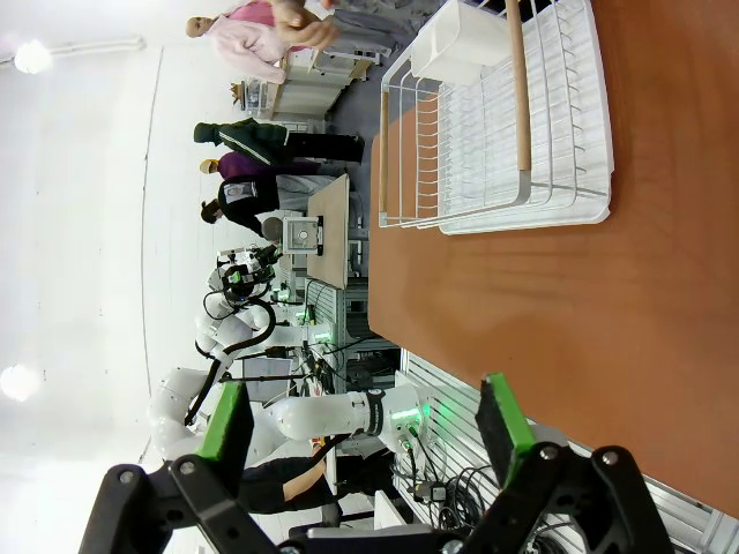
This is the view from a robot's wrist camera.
* **depth at the spot at (231, 40) (m):** 2.3
* **farthest of the spot at (456, 286) and the spot at (80, 50):** spot at (80, 50)
* **the spot at (469, 431) vs the spot at (161, 81) farther:** spot at (161, 81)
* **the spot at (323, 251) depth from viewpoint (m):** 2.6
* **the spot at (35, 277) distance from viewpoint (m):** 3.1
